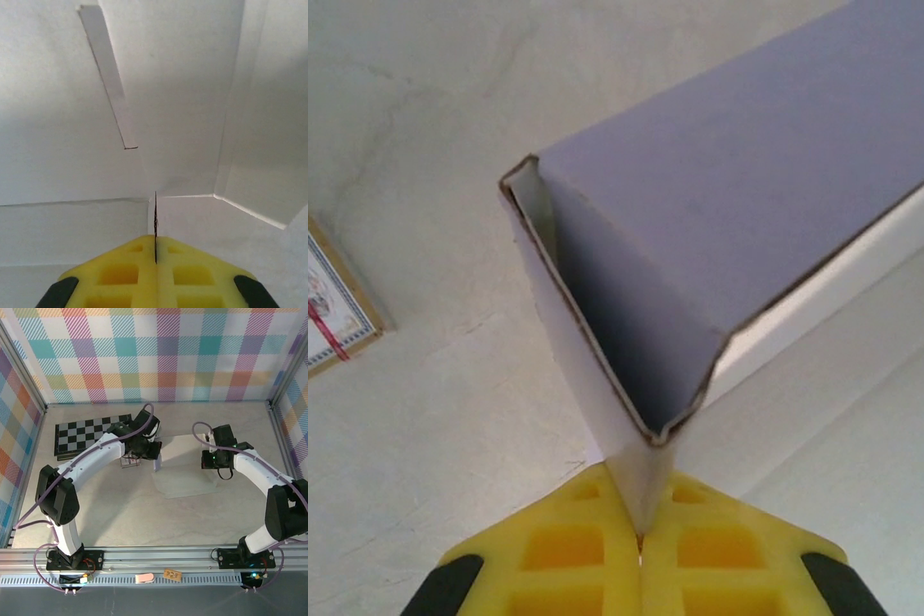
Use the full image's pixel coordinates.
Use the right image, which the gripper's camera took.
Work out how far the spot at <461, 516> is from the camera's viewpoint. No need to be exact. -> 229 mm
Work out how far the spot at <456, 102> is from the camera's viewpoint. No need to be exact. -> 223 mm
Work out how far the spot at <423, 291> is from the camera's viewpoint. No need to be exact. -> 223 mm
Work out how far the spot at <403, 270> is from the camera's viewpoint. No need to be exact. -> 222 mm
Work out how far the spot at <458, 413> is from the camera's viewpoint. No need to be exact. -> 228 mm
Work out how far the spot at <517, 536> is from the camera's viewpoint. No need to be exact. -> 68 mm
